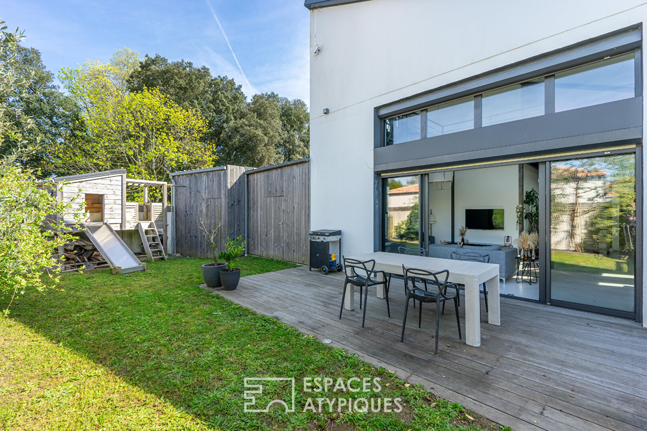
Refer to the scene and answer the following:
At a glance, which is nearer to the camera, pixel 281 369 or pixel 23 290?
pixel 281 369

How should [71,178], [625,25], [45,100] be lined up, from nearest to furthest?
[625,25] < [71,178] < [45,100]

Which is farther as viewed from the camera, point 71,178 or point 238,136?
point 238,136

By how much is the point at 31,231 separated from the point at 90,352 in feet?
6.38

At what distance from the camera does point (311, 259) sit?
22.1 ft

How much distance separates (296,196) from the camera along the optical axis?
7.75 meters

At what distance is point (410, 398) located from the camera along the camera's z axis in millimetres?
2072

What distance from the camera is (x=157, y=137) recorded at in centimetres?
1355

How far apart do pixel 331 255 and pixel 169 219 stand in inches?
271

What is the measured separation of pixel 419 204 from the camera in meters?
5.75

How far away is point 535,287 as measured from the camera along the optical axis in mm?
5043

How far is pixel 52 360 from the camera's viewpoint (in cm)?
263

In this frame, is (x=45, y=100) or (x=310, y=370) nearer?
(x=310, y=370)

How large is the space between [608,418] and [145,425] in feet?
10.3

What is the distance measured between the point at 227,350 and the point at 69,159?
15225 mm

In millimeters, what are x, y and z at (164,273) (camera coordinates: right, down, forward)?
(-3853, 1405, 6578)

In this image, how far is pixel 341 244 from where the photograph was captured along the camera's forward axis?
6738 mm

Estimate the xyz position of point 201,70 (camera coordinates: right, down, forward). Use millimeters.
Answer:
(-7027, -8352, 15695)

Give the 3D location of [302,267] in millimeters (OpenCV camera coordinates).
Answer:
(-554, 1375, 7121)

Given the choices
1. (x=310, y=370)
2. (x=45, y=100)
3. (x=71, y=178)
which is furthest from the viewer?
(x=45, y=100)

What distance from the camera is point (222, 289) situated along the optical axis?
16.8ft

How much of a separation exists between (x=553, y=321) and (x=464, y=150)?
9.52 feet

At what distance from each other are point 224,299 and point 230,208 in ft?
16.0
